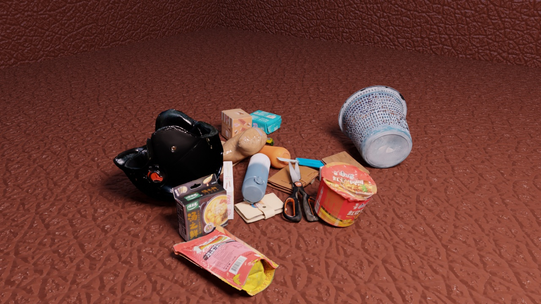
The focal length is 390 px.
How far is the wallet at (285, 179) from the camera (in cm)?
112.1
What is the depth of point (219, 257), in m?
0.774
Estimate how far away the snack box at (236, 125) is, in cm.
137.7
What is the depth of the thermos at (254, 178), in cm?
106.3
